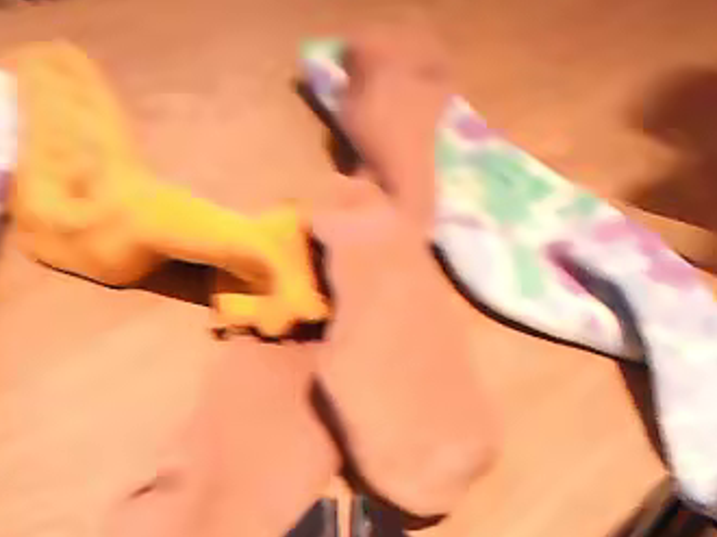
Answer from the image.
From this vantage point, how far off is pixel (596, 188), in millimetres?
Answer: 486 millimetres
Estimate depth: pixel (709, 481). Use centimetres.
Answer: 34.8 centimetres
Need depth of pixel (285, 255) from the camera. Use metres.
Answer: 0.361 metres
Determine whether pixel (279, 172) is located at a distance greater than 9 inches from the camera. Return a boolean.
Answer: True
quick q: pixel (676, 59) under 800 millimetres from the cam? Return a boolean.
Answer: True
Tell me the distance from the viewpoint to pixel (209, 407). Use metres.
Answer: 0.338 metres
